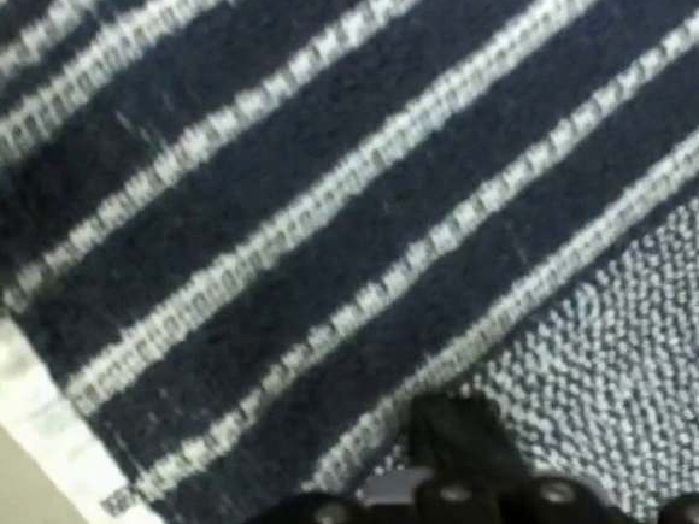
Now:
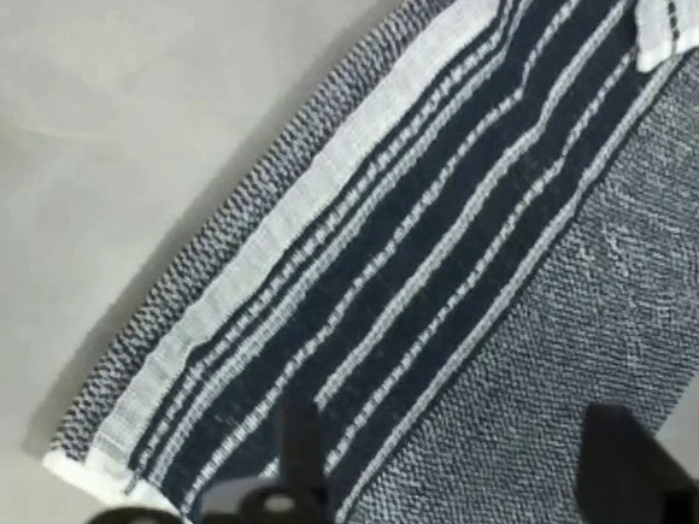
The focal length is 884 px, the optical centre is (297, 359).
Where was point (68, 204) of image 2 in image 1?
out of view
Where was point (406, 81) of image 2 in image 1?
out of view
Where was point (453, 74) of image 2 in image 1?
out of view
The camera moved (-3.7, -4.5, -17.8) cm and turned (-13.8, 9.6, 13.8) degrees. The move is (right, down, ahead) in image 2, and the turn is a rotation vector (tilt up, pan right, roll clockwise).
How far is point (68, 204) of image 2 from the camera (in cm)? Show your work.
Same point in image 1: out of view, so can't triangulate
Depth ≈ 28.4 cm
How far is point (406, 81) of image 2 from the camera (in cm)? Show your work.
Same point in image 1: out of view, so can't triangulate
Depth ≈ 33.1 cm
